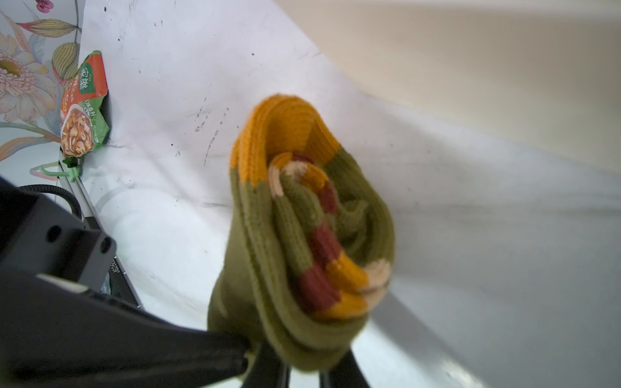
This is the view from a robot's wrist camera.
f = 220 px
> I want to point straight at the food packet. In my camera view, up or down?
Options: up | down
up
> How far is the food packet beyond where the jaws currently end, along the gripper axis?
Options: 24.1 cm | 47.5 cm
24.1 cm
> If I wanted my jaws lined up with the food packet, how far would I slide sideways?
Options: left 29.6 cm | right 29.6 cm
left 29.6 cm
